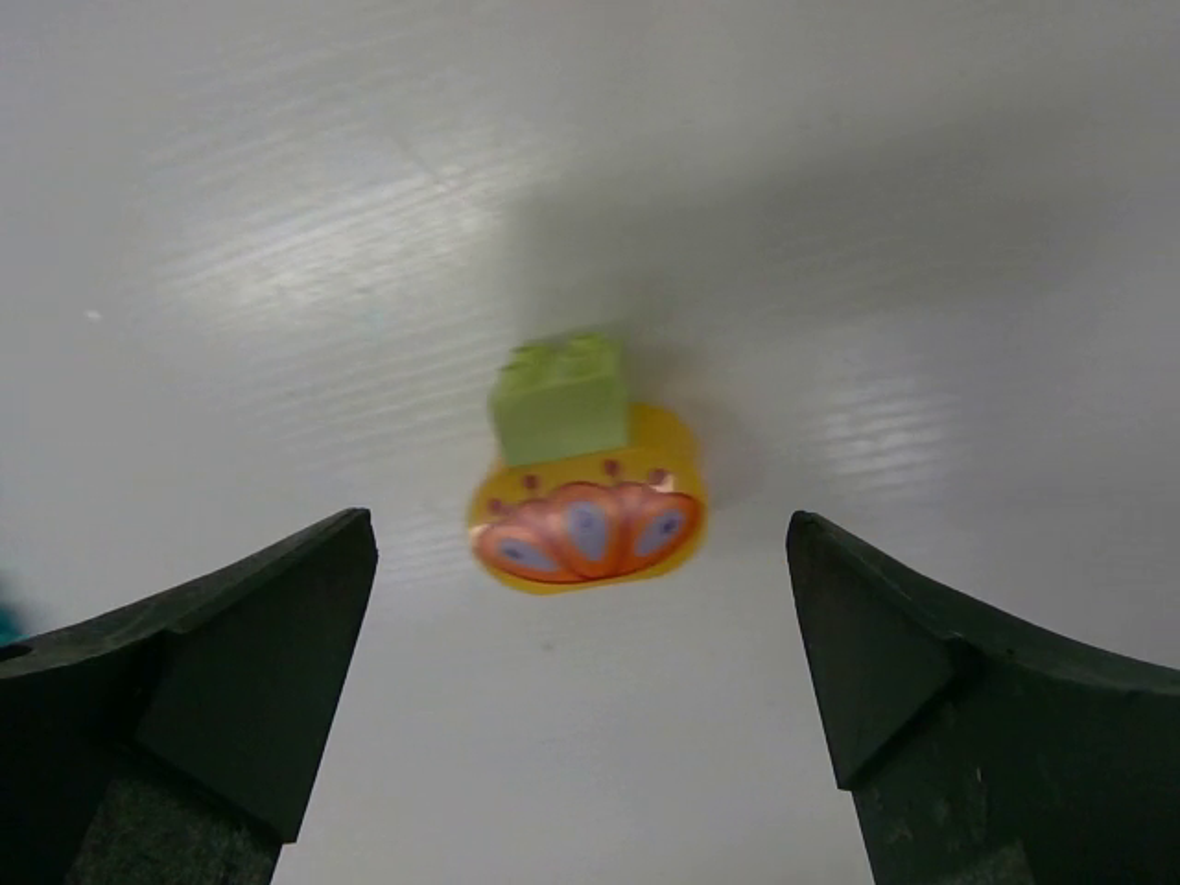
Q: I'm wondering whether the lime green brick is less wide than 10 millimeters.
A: No
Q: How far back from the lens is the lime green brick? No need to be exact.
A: Approximately 174 millimeters
